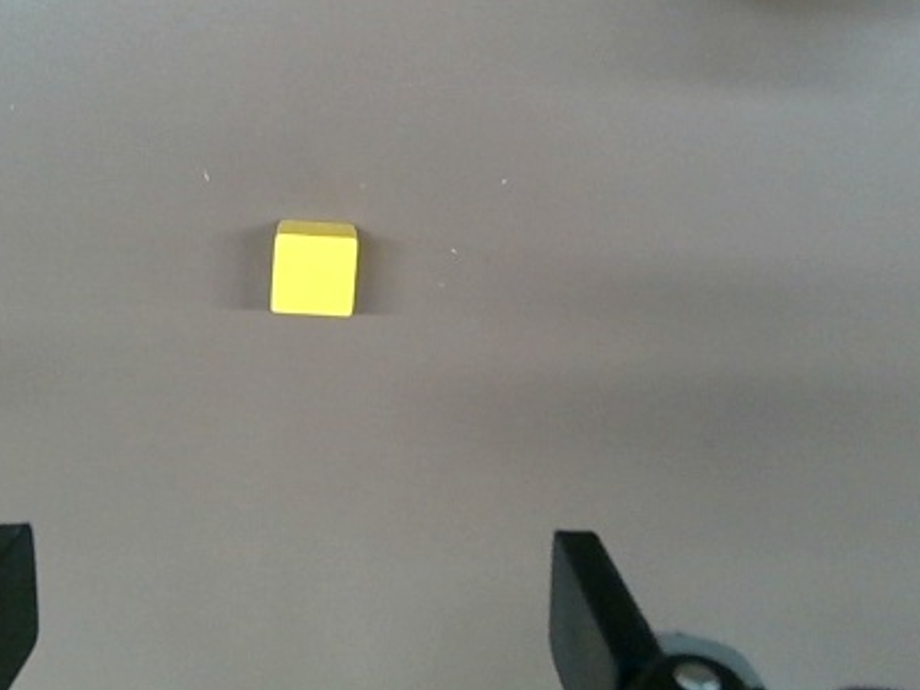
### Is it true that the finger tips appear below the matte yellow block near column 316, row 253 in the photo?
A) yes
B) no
A) yes

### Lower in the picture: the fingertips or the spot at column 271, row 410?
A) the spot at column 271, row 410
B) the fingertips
B) the fingertips

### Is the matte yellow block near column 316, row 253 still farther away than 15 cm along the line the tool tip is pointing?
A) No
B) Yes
B) Yes

